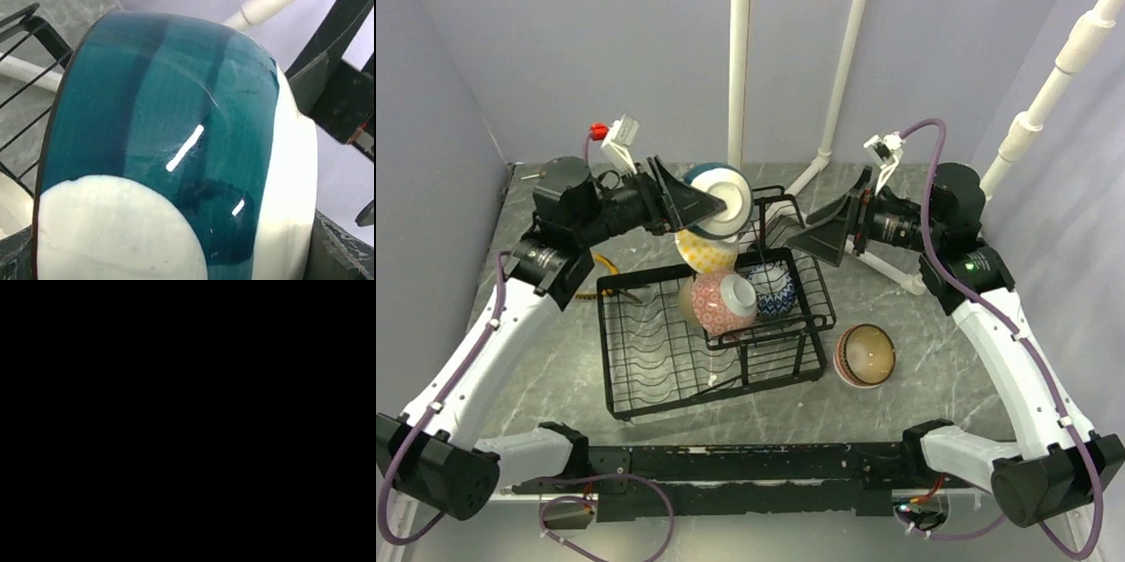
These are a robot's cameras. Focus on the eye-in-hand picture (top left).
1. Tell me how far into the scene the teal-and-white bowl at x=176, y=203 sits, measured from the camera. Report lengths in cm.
9.2 cm.
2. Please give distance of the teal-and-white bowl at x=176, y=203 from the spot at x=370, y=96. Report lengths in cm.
24.7 cm.
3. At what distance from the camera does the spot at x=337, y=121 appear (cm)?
31.7 cm.
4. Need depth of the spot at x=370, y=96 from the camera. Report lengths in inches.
11.8 in.
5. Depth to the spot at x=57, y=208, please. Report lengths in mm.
93 mm.
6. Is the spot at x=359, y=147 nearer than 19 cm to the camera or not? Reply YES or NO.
NO.
